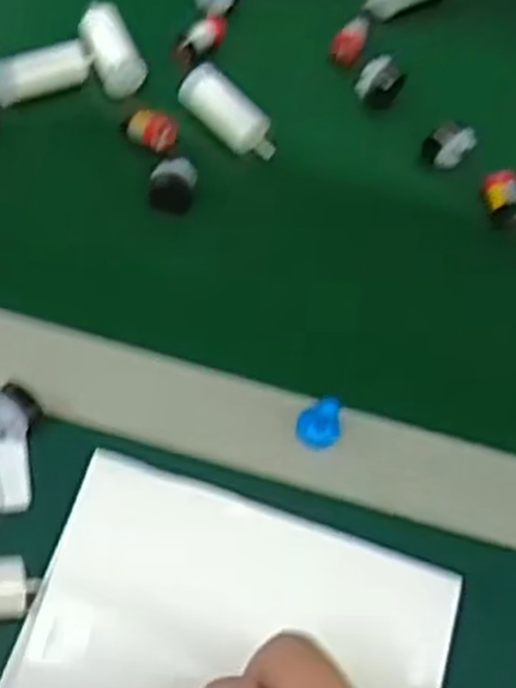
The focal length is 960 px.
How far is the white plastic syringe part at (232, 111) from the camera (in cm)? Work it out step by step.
Endpoints: (186, 74), (272, 155)
True size ~ 6.0 cm
Apparent size = sqrt((272 - 186)**2 + (155 - 74)**2) = 118 px
Depth = focal length * true size / apparent size = 960 * 6.0 / 118 = 48.8 cm
